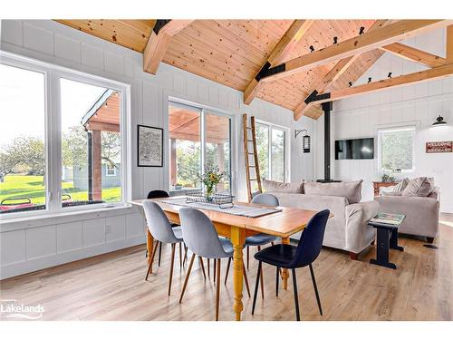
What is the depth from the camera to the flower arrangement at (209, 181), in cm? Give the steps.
Opposite edges: (218, 167), (204, 196)
Real span across the view ≈ 34.6 cm
Span in the image = √((218 - 204)² + (196 - 167)²) = 32 px
Focal length ≈ 240 px
Depth = focal length × real span / span in the image = 240 × 34.6 / 32 = 259.5 cm
